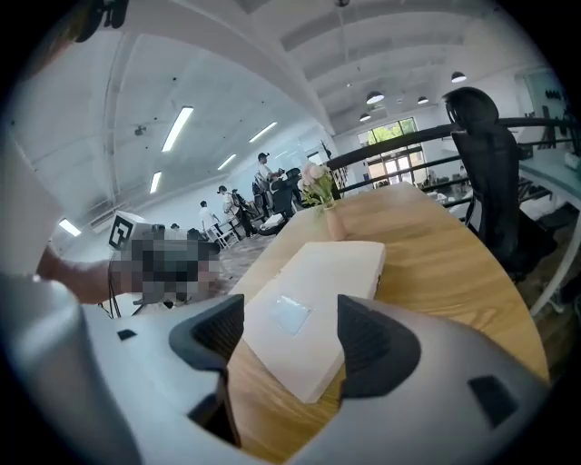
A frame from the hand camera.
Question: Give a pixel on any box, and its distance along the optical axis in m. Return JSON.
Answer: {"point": [313, 301], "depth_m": 0.24}

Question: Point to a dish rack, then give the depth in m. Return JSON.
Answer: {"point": null, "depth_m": null}

